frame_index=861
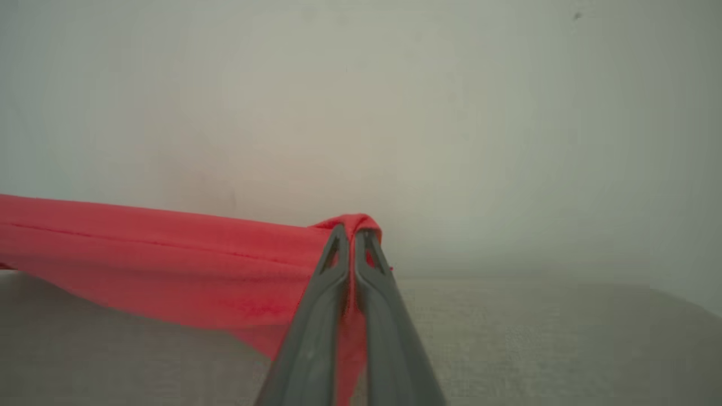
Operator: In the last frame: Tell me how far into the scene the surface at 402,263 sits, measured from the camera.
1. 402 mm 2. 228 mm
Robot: 1. 402 mm
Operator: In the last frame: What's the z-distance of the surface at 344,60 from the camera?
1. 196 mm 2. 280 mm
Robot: 2. 280 mm
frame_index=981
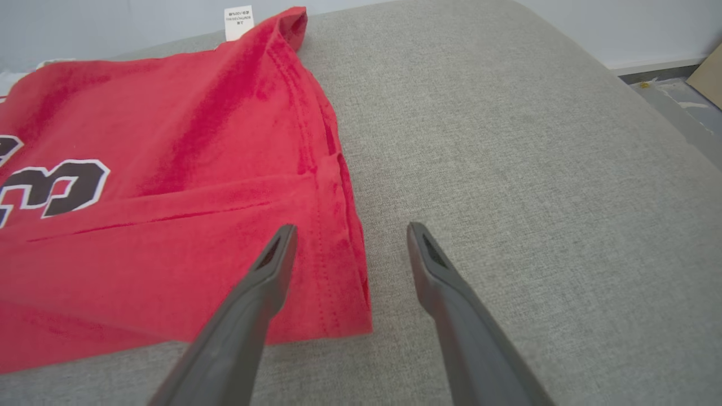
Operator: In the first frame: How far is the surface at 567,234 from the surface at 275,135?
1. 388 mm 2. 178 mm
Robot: 1. 388 mm
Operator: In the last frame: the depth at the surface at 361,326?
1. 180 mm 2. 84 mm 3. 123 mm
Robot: 3. 123 mm
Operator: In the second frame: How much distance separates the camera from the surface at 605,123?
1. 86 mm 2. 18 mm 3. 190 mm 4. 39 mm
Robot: 3. 190 mm
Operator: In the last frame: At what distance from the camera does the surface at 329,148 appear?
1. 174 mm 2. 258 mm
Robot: 1. 174 mm
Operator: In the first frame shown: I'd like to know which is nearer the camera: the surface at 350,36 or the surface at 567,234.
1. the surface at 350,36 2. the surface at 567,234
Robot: 1. the surface at 350,36
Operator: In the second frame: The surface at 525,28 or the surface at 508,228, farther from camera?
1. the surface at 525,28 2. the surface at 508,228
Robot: 1. the surface at 525,28
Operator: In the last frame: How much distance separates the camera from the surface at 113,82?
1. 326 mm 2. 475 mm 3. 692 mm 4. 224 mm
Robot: 4. 224 mm
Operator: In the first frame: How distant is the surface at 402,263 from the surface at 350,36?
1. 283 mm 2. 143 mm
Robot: 1. 283 mm
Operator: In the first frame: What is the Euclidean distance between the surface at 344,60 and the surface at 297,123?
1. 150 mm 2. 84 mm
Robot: 2. 84 mm
